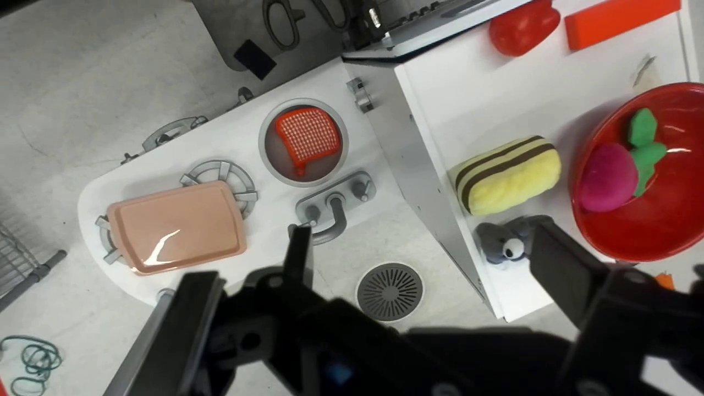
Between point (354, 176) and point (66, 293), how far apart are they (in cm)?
104.4

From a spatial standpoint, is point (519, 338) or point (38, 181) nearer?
point (519, 338)

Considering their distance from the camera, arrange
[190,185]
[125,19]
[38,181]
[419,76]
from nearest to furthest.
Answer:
[419,76] → [190,185] → [125,19] → [38,181]

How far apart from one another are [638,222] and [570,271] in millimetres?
334

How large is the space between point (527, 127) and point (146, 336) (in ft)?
2.272

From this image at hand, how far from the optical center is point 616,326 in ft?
0.288

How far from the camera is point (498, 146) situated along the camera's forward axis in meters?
0.377

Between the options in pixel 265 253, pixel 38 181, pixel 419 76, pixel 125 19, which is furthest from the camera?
pixel 38 181

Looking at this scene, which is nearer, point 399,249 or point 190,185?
point 190,185

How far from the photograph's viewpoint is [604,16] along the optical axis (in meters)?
0.335

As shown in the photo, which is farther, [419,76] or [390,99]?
[390,99]

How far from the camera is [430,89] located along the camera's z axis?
13.88 inches

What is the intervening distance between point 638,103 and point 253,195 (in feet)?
1.919

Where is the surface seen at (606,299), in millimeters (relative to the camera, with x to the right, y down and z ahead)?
(62, 25, 98)

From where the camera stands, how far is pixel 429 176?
0.420 metres

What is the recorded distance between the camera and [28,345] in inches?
49.83

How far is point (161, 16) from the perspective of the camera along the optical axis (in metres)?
1.010

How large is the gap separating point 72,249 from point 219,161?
30.76 inches

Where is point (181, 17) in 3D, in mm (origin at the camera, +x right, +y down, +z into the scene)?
(-426, -453, 1016)

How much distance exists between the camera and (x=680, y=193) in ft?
1.267

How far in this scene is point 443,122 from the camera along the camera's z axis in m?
0.363

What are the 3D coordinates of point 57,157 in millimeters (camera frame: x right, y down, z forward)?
(-796, -109, 1095)

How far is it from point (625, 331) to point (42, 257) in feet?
4.797
